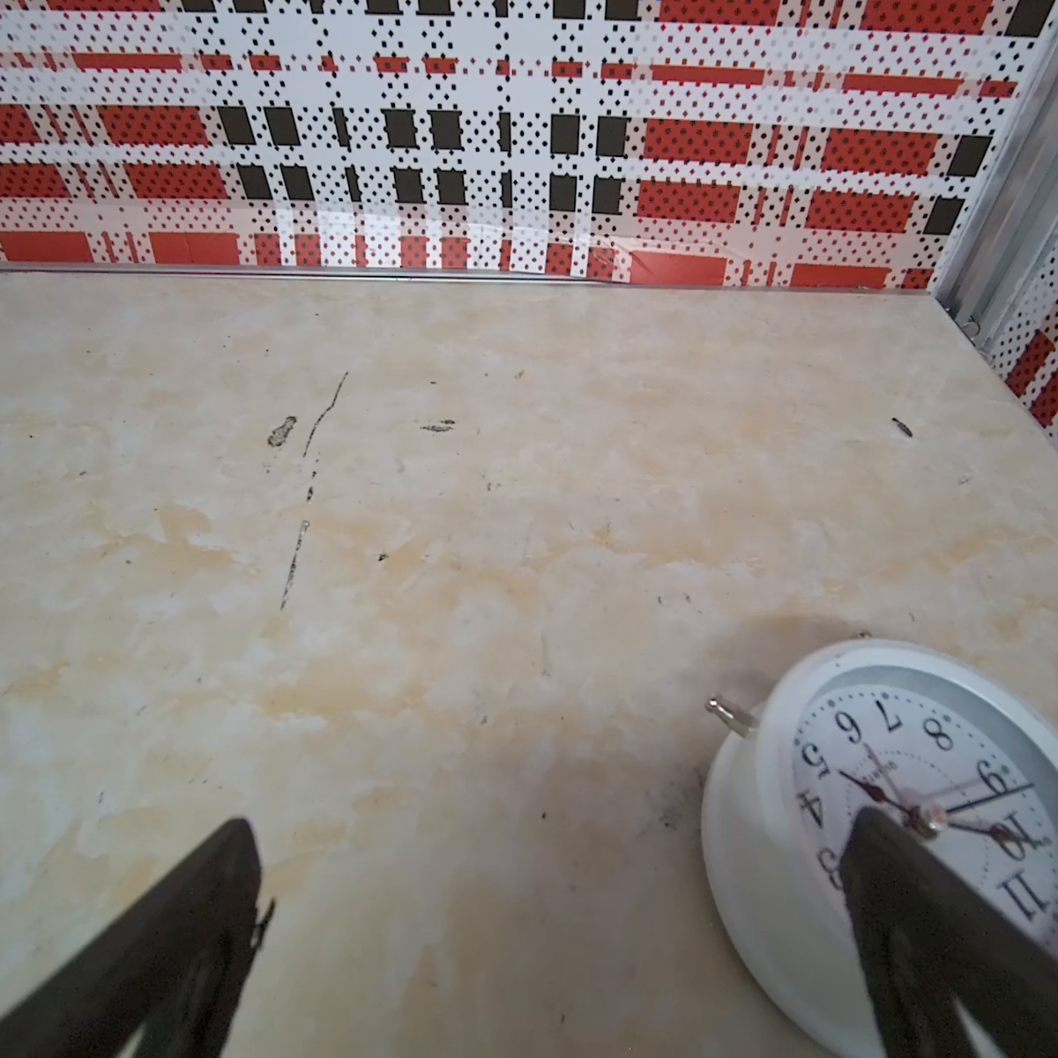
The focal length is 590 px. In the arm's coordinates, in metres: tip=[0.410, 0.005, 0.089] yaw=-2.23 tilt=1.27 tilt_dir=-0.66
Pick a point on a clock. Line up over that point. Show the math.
Clock: at (882, 725)
Spot straight below the gripper: (532, 973)
Gap right in the image ≈ 0.089 m
Gap up in the image ≈ 0.041 m
Image right, in the arm's axes = (cos(yaw), sin(yaw)) = (cos(-2.23), sin(-2.23)) = (-0.612, -0.790)
Image up, in the arm's axes = (-sin(yaw), cos(yaw)) = (0.790, -0.612)
Move = gap right * image right + gap up * image up = 0.089 * (-0.612, -0.790) + 0.041 * (0.790, -0.612) = (-0.022, -0.095) m
Target = tip + move = (0.410, 0.005) + (-0.022, -0.095) = (0.388, -0.090) m
Distance to move = sqrt((-0.022)^2 + (-0.095)^2) = 0.098 m
Lined up before moving (within 0.02 m)? 0.098 >= 0.02, so no
